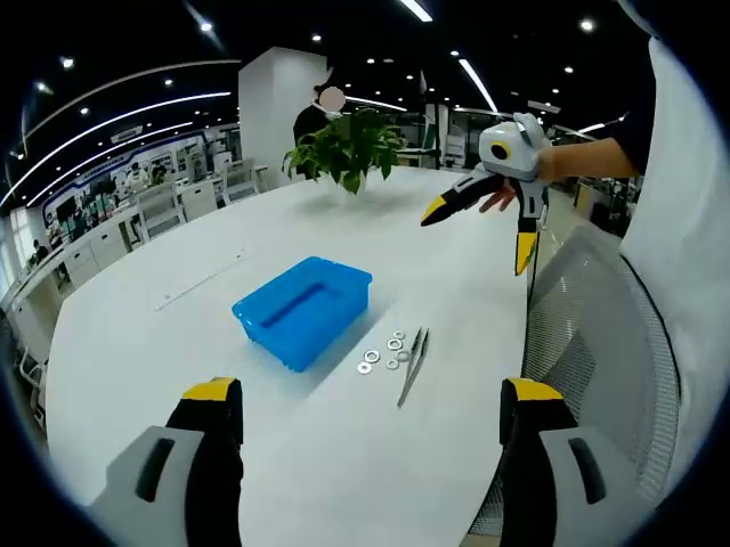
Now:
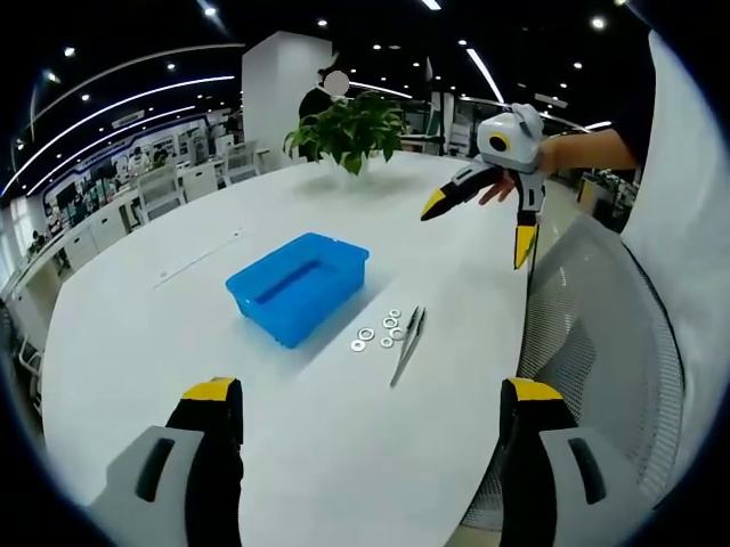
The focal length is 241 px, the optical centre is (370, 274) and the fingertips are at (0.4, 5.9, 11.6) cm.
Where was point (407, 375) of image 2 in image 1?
[412, 395]
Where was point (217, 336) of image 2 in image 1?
[224, 360]
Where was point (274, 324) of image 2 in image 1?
[281, 348]
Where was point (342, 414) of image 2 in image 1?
[351, 434]
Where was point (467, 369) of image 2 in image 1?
[470, 387]
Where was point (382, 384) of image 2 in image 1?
[389, 404]
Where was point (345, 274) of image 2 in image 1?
[348, 297]
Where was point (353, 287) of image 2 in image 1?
[357, 310]
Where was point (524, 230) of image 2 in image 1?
[524, 237]
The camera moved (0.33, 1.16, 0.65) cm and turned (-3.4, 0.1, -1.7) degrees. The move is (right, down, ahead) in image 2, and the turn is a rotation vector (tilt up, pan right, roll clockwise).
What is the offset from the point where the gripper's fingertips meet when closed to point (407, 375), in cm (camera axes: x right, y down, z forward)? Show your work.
Match in image 1: (412, 395)
Lens distortion: small
With the camera's turn undone = (412, 395) rotated by (3.4, -0.1, 1.7) degrees = (407, 379)
Shift in y = 379 - 375 = 4 px, too small to triangulate
Estimated depth ~ 23.3 cm
Right of the camera ~ 3.9 cm
Down from the camera ~ 10.5 cm
From the fingertips = (right, down, depth) - fingertips = (3.9, 10.5, 23.3) - (0.4, 5.9, 11.6) = (3.5, 4.6, 11.7) cm
Between the fingers? no
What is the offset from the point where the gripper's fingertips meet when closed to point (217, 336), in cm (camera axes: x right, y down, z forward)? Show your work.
Match in image 1: (224, 360)
Lens distortion: too large to triangulate
Estimated depth ~ 26.1 cm
Right of the camera ~ -19.9 cm
Down from the camera ~ 8.1 cm
From the fingertips = (right, down, depth) - fingertips = (-19.9, 8.1, 26.1) - (0.4, 5.9, 11.6) = (-20.3, 2.2, 14.5) cm
Between the fingers? no
